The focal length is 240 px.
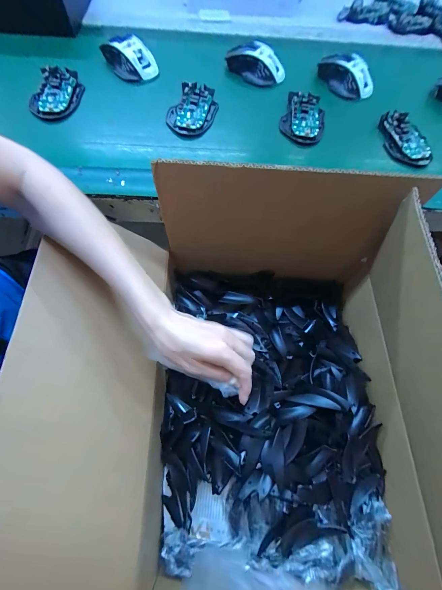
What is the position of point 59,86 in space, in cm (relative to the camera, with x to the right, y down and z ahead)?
(-27.9, -35.9, 42.2)

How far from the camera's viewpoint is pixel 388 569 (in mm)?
353

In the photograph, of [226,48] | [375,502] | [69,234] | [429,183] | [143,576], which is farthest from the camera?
[226,48]

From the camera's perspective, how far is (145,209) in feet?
1.191

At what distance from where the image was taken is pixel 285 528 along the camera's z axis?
36.5 centimetres

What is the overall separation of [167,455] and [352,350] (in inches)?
14.51

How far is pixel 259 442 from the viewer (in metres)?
0.373

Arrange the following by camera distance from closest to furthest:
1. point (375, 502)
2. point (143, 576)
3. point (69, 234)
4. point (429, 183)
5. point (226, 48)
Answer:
1. point (69, 234)
2. point (429, 183)
3. point (143, 576)
4. point (375, 502)
5. point (226, 48)

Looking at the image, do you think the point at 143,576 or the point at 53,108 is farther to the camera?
the point at 53,108

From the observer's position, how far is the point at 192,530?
0.394 meters

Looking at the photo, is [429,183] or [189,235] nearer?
[429,183]

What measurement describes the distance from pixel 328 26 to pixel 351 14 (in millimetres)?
53

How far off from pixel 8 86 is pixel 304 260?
769 mm

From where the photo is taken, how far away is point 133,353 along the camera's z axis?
0.323 metres

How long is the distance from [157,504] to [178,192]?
57.9 centimetres

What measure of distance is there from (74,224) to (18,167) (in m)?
0.070

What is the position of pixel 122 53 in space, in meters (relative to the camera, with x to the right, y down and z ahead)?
(-0.176, -0.432, 0.438)

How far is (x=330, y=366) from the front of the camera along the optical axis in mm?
444

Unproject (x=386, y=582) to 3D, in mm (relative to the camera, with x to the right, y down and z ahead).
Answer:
(234, 408, 347)

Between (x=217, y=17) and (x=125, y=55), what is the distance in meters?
0.260

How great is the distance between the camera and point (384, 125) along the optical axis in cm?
40.7

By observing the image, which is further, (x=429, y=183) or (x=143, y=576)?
(x=143, y=576)

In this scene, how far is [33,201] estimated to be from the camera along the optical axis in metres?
0.244
